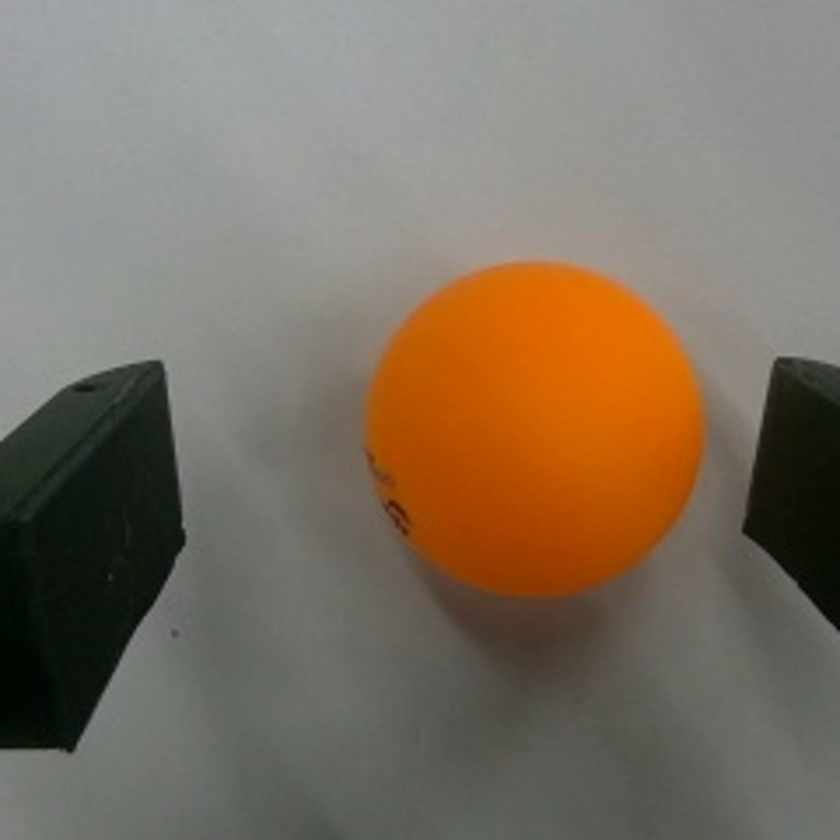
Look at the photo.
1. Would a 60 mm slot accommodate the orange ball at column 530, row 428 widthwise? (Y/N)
Y.
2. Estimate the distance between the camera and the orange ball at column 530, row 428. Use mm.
79
